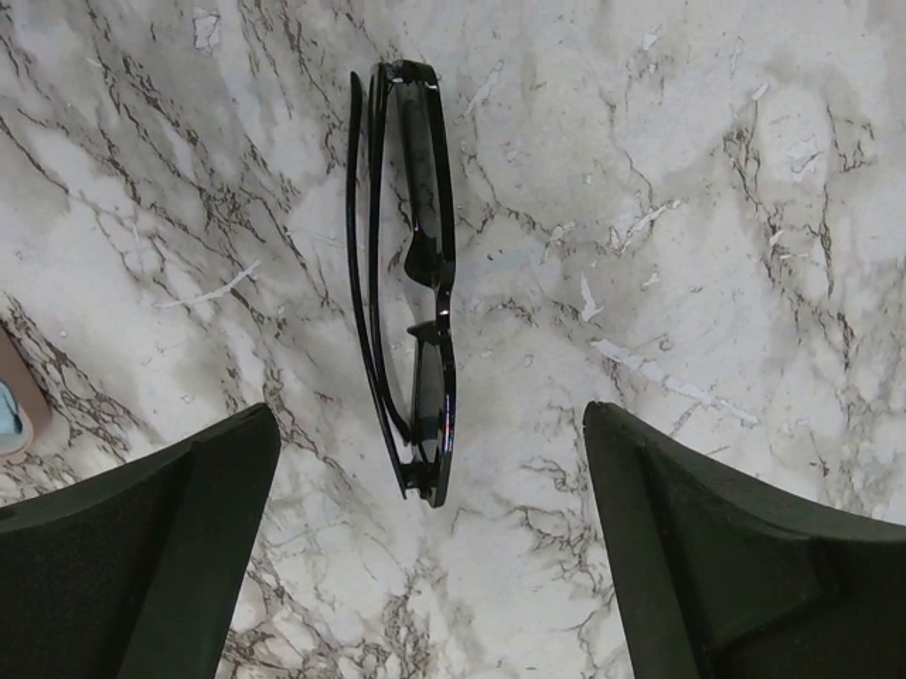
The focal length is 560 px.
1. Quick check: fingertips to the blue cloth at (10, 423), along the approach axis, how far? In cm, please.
2.8
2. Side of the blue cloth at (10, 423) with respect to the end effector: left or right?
left
